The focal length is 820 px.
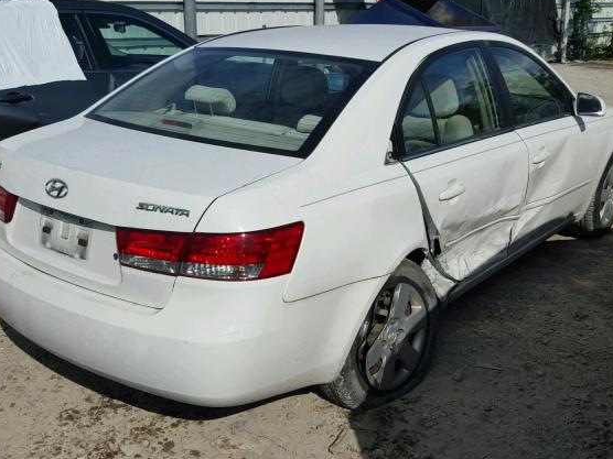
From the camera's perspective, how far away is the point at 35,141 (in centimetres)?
342

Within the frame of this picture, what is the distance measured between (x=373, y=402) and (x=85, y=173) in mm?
1540

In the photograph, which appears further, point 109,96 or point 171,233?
point 109,96

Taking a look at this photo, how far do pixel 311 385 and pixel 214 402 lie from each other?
0.50 meters

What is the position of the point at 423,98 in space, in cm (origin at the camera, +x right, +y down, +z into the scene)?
(53, -60, 375)

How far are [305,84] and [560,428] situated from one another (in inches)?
71.7

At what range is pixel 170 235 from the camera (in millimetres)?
2768

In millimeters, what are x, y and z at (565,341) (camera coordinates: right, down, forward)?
(1317, 573, 4223)

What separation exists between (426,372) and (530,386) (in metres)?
0.47

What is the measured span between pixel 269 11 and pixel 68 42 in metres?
7.67

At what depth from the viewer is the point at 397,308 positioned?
3520 mm

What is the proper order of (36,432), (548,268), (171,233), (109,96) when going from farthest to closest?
1. (548,268)
2. (109,96)
3. (36,432)
4. (171,233)

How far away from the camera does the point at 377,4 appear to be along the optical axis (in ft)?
35.7

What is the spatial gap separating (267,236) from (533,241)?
2.50 m

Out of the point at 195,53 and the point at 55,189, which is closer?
the point at 55,189

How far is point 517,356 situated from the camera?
13.3ft

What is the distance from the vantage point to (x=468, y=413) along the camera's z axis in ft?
11.5

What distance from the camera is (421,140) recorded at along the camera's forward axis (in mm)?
3673

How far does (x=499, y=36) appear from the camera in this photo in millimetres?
4640

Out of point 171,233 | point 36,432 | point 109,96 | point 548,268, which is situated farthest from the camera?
point 548,268

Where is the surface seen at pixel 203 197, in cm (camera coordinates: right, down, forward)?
(-35, -11, 278)

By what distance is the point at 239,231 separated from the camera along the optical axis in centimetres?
274
